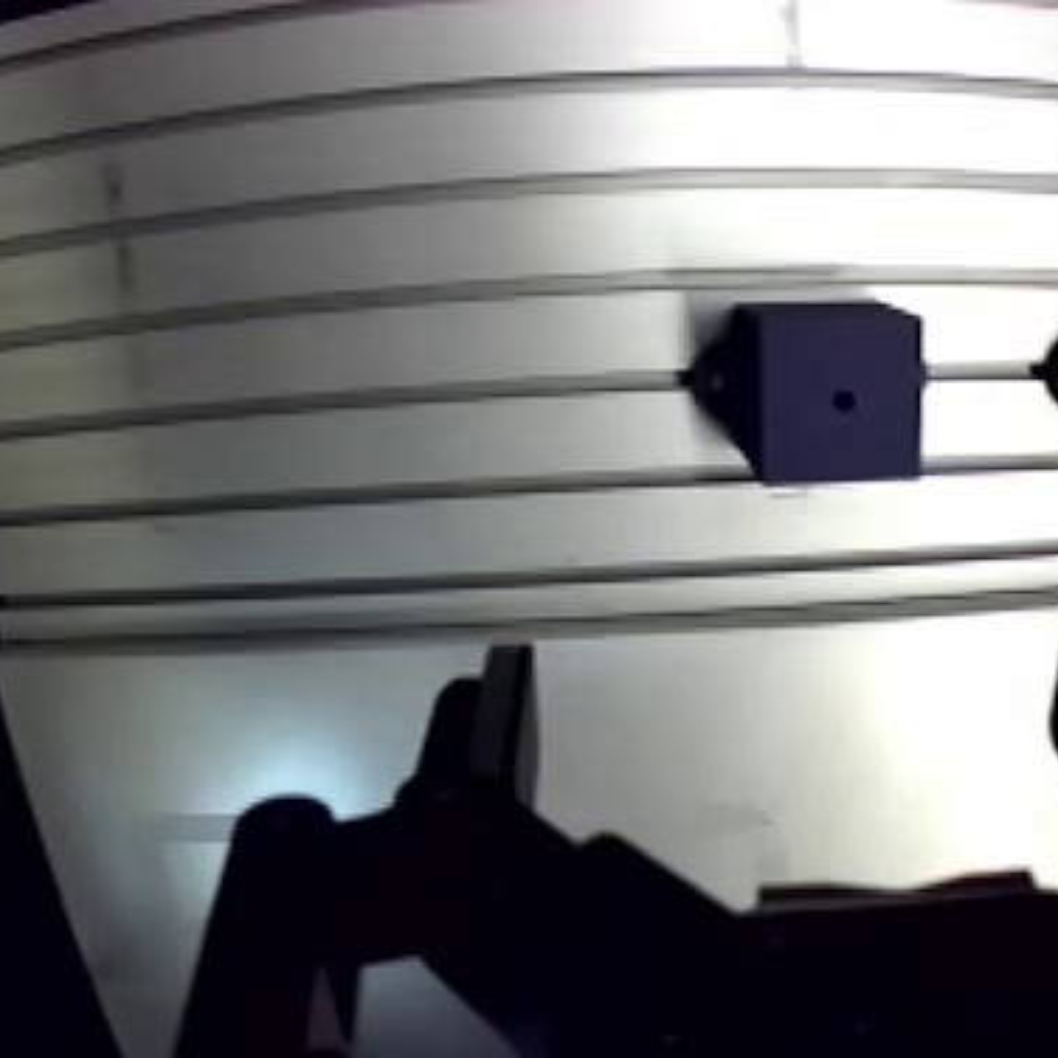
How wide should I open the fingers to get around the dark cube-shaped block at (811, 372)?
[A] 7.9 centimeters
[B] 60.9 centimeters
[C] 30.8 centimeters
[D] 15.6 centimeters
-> A
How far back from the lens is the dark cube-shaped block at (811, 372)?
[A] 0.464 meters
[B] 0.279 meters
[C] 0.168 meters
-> A
